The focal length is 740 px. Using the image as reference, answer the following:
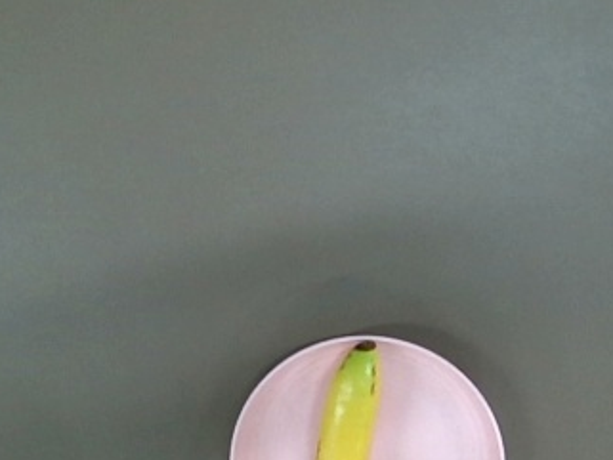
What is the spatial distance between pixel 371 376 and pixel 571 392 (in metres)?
0.151

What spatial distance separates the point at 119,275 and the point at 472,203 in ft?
0.856

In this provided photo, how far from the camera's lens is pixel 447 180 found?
0.516 metres

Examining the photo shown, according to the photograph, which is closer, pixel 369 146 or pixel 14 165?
pixel 369 146

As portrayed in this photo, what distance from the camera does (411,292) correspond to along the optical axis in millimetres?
526

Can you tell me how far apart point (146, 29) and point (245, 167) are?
0.380 ft

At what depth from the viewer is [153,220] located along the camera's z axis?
0.548 m

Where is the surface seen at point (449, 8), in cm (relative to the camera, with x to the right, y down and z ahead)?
(9.8, -15.0, 50.8)

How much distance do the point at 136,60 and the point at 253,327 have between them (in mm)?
205

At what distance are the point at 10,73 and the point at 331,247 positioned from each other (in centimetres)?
25.7

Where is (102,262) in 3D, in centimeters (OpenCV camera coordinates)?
(-14.7, 2.5, 55.5)

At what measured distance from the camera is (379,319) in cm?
53.1

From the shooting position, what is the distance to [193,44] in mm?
534

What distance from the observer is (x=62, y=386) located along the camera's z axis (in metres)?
0.567

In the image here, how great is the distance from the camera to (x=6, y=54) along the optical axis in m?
0.553

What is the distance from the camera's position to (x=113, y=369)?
22.07 inches

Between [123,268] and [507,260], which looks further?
[123,268]

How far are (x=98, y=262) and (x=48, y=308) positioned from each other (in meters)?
0.052

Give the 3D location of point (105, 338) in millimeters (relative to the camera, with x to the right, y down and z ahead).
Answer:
(-147, 81, 559)

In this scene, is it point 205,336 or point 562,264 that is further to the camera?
point 205,336

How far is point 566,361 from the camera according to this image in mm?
513
